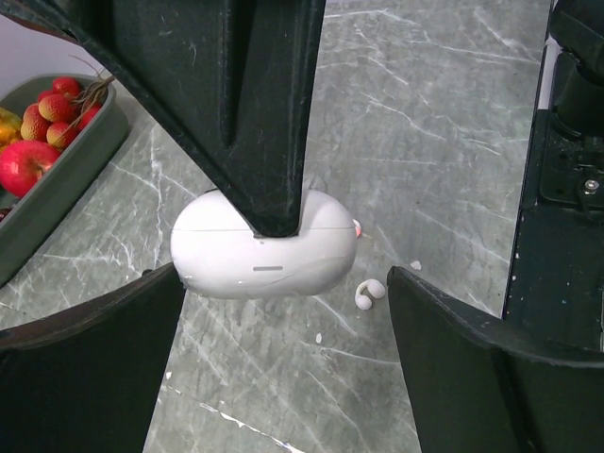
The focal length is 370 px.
lens-to-charging case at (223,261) distance	12.4 centimeters.
jaw tip to the white earbud distance	18.1 centimeters.
lateral correction for the charging case	Left: 2.0 centimeters.
